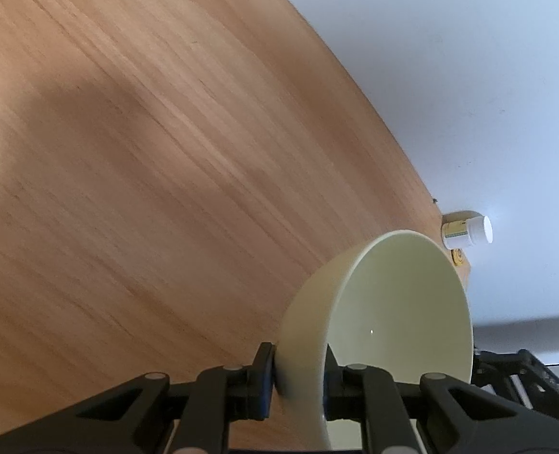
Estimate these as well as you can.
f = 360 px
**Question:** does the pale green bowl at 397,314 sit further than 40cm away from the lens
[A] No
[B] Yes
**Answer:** A

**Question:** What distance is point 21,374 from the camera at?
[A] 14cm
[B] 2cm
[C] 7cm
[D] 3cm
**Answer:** A

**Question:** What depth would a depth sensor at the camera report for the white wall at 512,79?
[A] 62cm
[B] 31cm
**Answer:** B

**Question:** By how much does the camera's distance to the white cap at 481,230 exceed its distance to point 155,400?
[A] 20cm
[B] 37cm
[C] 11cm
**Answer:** B

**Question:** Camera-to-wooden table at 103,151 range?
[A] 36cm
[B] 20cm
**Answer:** B

